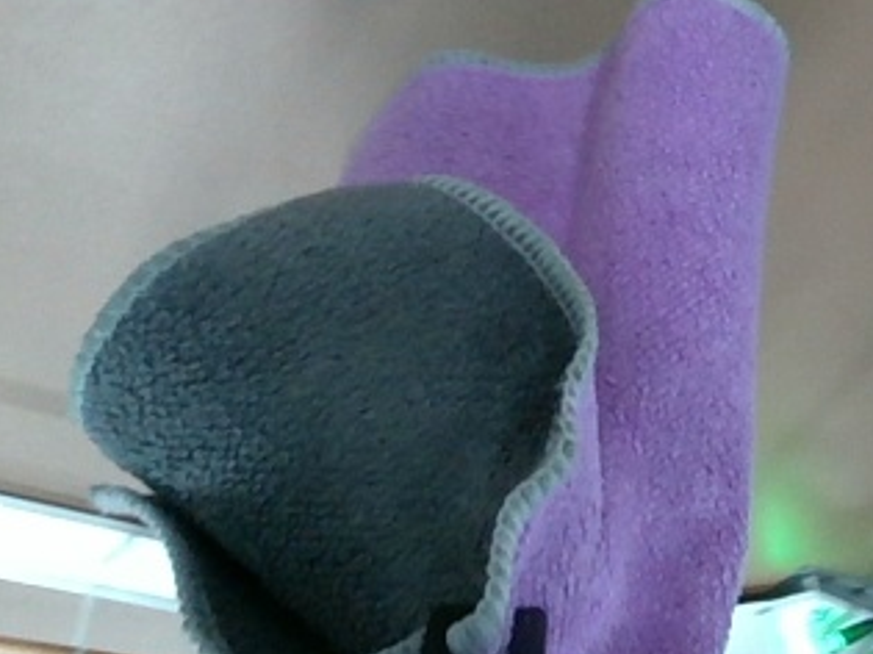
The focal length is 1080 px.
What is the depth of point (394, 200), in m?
0.21
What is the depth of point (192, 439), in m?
0.20
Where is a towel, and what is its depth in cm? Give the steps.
Position in the image: (453, 375)
Opposite edges: (96, 328), (751, 383)
Size in the image = √((751 - 96)² + (383 - 328)²) = 657 px
Actual size ≈ 12.6 cm
Distance = focal length · actual size / size in the image = 1080 · 12.6 / 657 = 20.7 cm
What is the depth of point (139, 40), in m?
0.52
